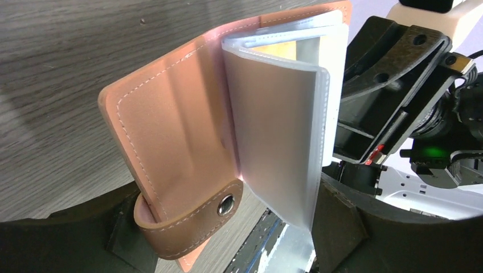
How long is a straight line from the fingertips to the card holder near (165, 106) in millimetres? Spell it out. Seventy-four millimetres.
